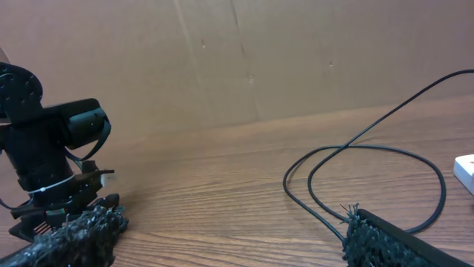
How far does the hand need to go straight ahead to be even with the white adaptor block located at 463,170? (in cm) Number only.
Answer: 17.6
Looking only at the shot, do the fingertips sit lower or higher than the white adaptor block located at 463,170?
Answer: lower
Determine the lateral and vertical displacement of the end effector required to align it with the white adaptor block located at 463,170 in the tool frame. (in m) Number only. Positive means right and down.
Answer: [+0.278, +0.092]
